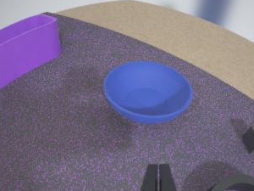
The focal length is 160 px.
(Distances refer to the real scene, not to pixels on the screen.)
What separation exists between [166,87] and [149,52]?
14.4 cm

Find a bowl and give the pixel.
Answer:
(147, 92)

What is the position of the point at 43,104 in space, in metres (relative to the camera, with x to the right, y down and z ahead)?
(-0.130, 0.011, 0.223)

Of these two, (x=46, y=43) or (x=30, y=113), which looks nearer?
(x=30, y=113)

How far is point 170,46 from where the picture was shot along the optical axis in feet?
6.654

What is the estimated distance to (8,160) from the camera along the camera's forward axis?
15.3 centimetres

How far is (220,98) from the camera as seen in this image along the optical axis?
241 millimetres

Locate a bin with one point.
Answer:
(10, 53)

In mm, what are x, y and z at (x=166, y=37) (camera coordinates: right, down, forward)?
(573, -895, 2269)

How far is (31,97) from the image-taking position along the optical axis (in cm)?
23.6

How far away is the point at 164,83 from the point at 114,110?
0.090 metres

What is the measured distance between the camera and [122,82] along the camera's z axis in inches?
9.41

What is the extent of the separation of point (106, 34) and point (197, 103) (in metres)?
0.326

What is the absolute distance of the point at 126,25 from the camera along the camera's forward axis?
2.652 m

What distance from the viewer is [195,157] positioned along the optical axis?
0.162 m

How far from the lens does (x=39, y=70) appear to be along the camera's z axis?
297 millimetres

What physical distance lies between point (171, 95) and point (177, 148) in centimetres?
8.4

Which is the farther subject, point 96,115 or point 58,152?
point 96,115

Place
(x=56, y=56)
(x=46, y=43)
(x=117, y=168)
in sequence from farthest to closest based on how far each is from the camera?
1. (x=56, y=56)
2. (x=46, y=43)
3. (x=117, y=168)
